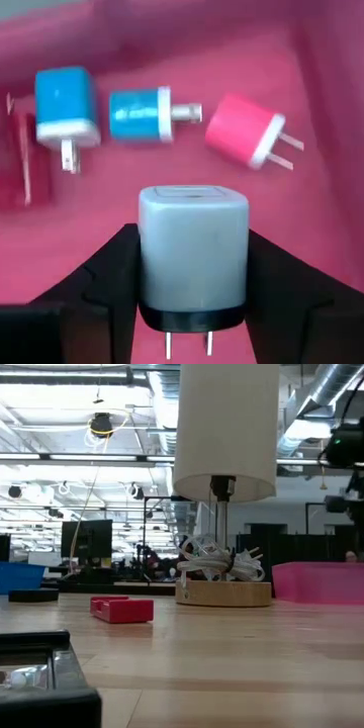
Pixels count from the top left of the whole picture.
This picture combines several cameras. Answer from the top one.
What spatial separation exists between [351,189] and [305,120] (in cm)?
4.8

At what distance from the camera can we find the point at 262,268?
0.263 feet

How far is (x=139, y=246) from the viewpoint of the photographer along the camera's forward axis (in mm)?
89

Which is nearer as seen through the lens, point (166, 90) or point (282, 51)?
point (166, 90)

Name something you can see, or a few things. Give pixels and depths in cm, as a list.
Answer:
- grey-white plug adapter [193, 246]: 8.1 cm

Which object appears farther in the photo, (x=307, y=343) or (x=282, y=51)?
(x=282, y=51)

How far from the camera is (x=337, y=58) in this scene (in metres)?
0.171

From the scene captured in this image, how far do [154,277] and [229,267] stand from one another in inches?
0.75

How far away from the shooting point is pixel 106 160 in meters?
0.207

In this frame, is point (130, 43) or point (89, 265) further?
point (130, 43)

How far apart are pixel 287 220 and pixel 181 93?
10.2cm

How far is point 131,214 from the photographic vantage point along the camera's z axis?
203mm

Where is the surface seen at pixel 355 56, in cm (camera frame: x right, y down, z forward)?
(7.9, -5.7, 15.6)

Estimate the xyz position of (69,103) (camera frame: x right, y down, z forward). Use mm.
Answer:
(-64, -44, 180)

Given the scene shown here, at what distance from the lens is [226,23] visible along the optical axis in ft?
0.620

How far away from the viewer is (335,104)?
18.4 centimetres

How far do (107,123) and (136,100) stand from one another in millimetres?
34

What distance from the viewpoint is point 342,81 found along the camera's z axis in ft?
0.565
